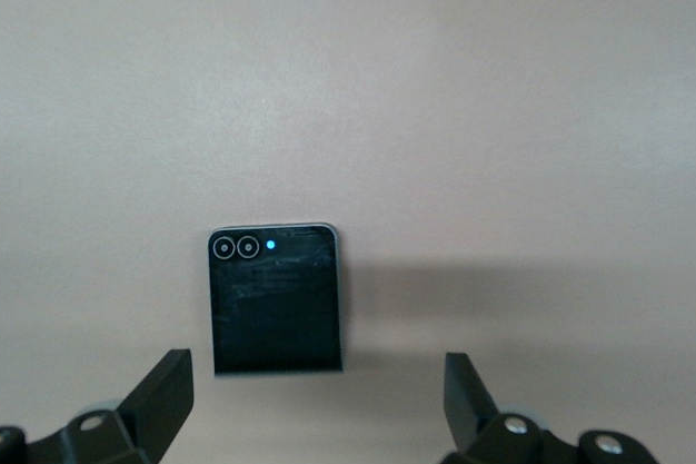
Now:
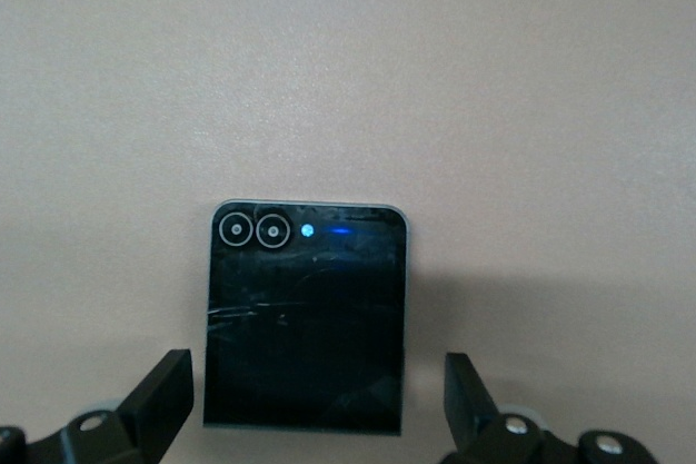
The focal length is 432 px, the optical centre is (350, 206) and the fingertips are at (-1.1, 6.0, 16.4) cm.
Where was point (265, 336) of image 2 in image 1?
[249, 316]
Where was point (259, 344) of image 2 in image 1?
[246, 321]
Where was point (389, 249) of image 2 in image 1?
[325, 252]
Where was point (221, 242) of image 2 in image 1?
[215, 256]
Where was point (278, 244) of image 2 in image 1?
[252, 255]
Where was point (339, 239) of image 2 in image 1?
[292, 249]
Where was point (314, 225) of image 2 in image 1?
[274, 240]
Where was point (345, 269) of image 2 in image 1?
[297, 268]
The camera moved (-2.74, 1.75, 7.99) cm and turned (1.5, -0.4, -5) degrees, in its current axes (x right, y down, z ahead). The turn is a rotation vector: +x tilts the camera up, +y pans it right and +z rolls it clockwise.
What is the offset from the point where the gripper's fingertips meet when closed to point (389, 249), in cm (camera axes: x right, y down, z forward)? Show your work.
Same point in image 1: (325, 252)
Lens distortion: small
With the camera's turn undone = (325, 252) rotated by (-1.5, 0.4, 5) degrees = (324, 261)
Disparity in x = 324 − 389 = -65 px
Pixels from centre = 324 − 350 = -26 px
Depth = (focal length × move right − pixels from centre × move ahead) ÷ disparity = (432 × (-2.74) − (-26) × 7.99) ÷ (-65) = (-1183.68 − (-207.74)) ÷ (-65) = -975.94 ÷ (-65) = 15.0 cm
Right of the camera = (x − centre x) × depth ÷ focal length = (389 − 350) × 15.0 ÷ 432 = 1.4 cm
Down from the camera = (y − centre y) × depth ÷ focal length = (249 − 206) × 15.0 ÷ 432 = 1.5 cm
From the fingertips = (right, down, depth) − fingertips = (1.4, 1.5, 15.0) − (-1.1, 6.0, 16.4) = (2.5, -4.5, -1.4) cm
If I closed now, would that point be between the fingertips? no
